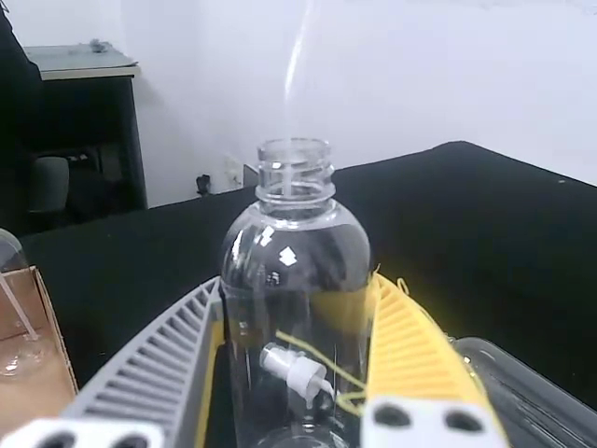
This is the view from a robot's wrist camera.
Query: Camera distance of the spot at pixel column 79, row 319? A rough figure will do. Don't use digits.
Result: thirty-four centimetres
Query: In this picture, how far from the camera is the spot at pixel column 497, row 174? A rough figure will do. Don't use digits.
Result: sixty-seven centimetres
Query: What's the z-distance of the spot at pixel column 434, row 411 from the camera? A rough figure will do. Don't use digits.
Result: eight centimetres
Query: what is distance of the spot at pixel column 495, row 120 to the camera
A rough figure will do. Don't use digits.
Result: seventy-five centimetres
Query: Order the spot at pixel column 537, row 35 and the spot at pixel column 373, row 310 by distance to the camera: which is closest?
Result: the spot at pixel column 373, row 310
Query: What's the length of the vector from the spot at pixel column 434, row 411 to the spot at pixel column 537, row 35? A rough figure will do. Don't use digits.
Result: seventy-six centimetres
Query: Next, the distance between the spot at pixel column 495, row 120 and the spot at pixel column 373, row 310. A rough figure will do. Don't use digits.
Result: seventy-five centimetres
